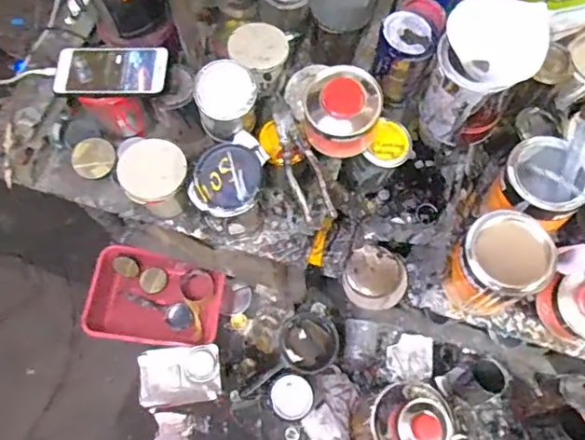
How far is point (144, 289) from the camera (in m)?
1.25
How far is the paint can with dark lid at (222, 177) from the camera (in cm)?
71.7
